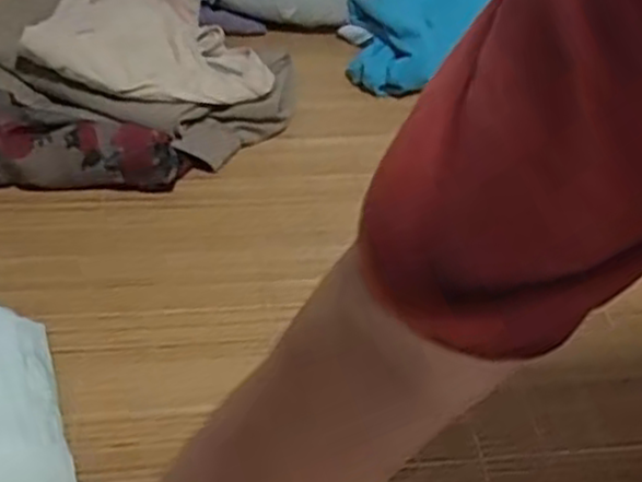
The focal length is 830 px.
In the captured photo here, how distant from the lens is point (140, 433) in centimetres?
64.1

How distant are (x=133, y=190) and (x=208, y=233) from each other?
0.090 m

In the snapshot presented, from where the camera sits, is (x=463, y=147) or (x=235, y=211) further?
(x=235, y=211)

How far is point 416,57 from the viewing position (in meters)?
0.927

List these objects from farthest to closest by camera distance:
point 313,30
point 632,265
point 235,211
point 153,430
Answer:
point 313,30 > point 235,211 > point 153,430 > point 632,265

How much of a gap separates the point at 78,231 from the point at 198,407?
0.669 feet

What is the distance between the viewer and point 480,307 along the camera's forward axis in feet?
0.954

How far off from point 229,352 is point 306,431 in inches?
14.58

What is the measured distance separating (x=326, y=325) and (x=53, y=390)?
1.071 feet

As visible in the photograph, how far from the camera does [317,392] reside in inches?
13.26

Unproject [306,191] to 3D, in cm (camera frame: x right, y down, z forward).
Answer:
(-1.4, -5.0, 83.9)

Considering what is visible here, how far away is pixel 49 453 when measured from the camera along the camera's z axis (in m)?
0.551

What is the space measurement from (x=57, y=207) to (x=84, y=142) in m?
0.066

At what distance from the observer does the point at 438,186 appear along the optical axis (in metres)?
0.296

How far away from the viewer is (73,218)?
0.765 metres

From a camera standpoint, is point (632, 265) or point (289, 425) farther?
point (289, 425)

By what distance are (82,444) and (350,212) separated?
0.332 m

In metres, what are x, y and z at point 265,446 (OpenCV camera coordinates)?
(-0.022, 0.081, 0.335)

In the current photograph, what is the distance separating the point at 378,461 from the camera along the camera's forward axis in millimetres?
351

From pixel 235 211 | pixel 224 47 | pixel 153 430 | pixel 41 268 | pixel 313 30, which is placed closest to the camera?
pixel 153 430

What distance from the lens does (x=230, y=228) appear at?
31.25 inches

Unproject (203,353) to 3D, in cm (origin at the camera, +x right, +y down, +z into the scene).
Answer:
(-9.7, 9.3, 69.6)

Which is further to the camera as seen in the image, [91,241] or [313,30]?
[313,30]
